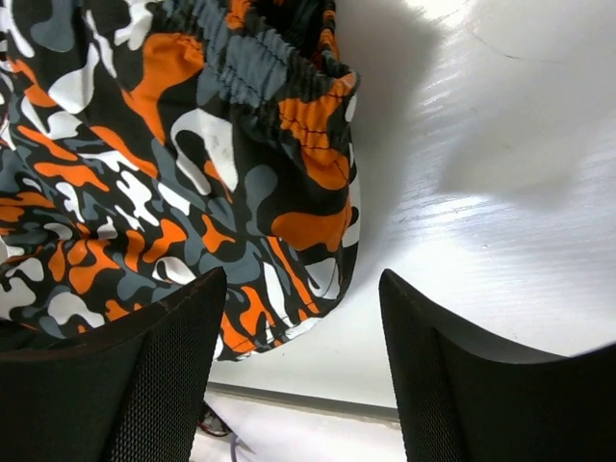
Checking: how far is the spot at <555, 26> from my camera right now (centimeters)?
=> 11.0 cm.
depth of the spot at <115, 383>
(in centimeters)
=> 6.7 cm.
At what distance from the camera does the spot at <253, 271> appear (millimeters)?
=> 194 mm.
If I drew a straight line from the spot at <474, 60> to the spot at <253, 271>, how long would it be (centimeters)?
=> 13.5 cm.
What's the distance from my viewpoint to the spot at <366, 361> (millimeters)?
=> 258 mm.
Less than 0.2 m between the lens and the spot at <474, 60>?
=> Yes.
